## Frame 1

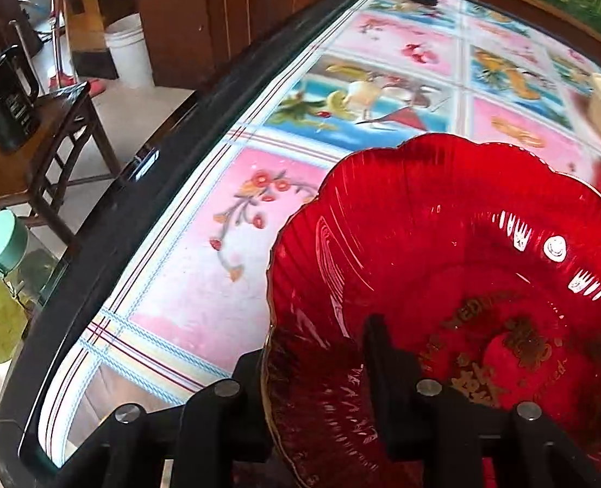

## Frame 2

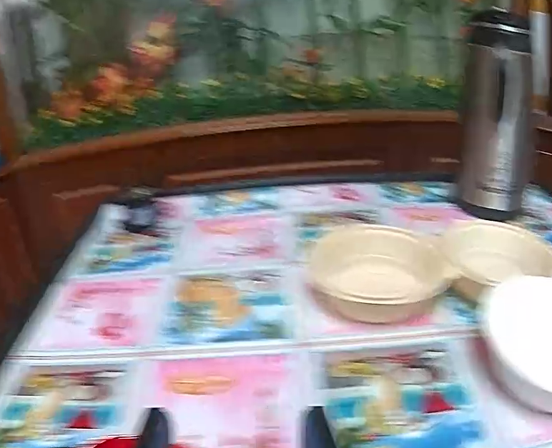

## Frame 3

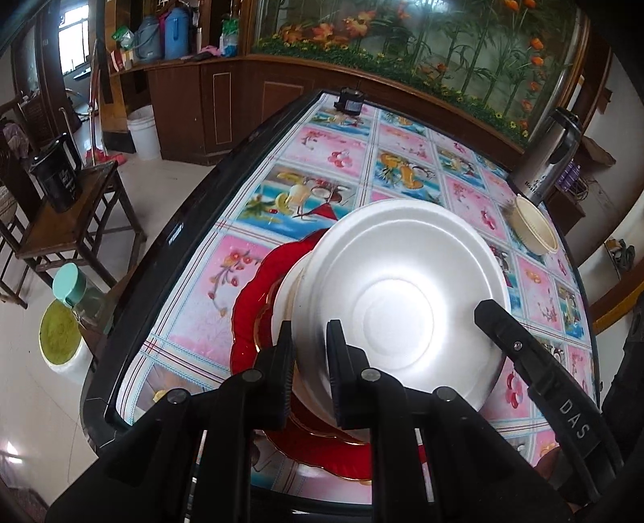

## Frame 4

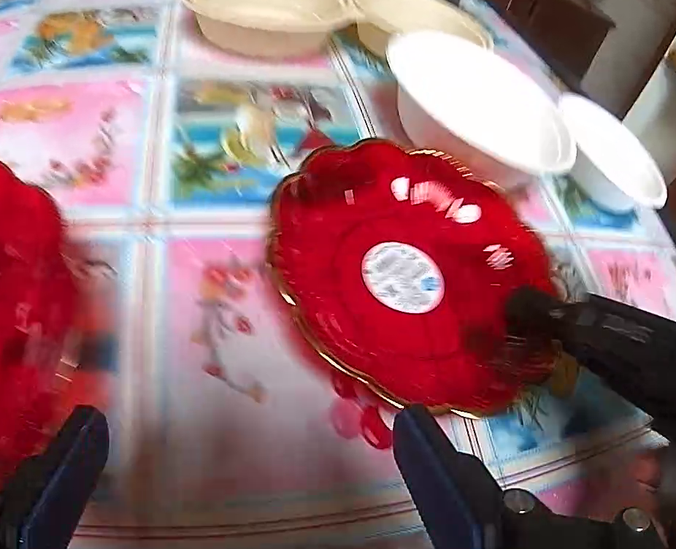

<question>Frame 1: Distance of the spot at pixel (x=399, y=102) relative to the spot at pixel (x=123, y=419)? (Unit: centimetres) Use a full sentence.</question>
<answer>Going straight from the spot at pixel (x=123, y=419) to the spot at pixel (x=399, y=102) covers 26.2 cm.</answer>
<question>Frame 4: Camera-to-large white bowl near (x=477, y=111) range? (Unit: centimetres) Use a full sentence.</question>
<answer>Seen from the camera, the large white bowl near (x=477, y=111) lies at a depth of 33.7 cm.</answer>
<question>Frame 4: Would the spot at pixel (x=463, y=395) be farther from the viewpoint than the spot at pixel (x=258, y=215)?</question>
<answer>Nope</answer>
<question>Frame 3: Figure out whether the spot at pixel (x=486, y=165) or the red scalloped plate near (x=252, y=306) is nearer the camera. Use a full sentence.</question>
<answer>Between the red scalloped plate near (x=252, y=306) and the spot at pixel (x=486, y=165), the one more in the foreground is the red scalloped plate near (x=252, y=306).</answer>
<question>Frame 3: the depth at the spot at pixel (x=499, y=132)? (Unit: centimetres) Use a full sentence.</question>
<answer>The picture puts the spot at pixel (x=499, y=132) at a depth of 96.8 cm.</answer>
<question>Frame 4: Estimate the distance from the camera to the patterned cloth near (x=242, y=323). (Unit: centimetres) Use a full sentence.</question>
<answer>Looking through the camera, the patterned cloth near (x=242, y=323) is about 19.9 cm away.</answer>
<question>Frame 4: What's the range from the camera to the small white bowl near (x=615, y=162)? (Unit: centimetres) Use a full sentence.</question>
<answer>Measured from the camera, the small white bowl near (x=615, y=162) is 37.8 cm away.</answer>
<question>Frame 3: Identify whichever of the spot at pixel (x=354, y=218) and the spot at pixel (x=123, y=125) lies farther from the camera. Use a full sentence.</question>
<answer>When the spot at pixel (x=354, y=218) and the spot at pixel (x=123, y=125) are compared by camera distance, the farther is the spot at pixel (x=123, y=125).</answer>
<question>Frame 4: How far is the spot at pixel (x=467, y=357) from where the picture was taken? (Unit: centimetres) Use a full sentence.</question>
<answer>From the lens, the spot at pixel (x=467, y=357) is about 21.6 cm away.</answer>
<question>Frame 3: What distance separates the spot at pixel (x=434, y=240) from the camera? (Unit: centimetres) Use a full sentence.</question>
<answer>The distance from the camera to the spot at pixel (x=434, y=240) is 14.0 cm.</answer>
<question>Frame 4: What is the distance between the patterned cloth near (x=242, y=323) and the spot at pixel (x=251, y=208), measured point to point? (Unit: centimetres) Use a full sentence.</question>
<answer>The real-world distance between the patterned cloth near (x=242, y=323) and the spot at pixel (x=251, y=208) is approximately 7.1 cm.</answer>
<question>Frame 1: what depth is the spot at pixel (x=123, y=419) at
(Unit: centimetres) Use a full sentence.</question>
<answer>The spot at pixel (x=123, y=419) appears at a camera distance of 6.6 cm.</answer>
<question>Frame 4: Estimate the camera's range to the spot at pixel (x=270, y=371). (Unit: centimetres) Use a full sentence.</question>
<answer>Seen from the camera, the spot at pixel (x=270, y=371) lies at a depth of 19.0 cm.</answer>
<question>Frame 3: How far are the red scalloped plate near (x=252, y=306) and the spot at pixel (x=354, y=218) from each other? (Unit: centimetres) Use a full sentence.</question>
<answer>A straight line from the red scalloped plate near (x=252, y=306) to the spot at pixel (x=354, y=218) would be 9.8 cm long.</answer>
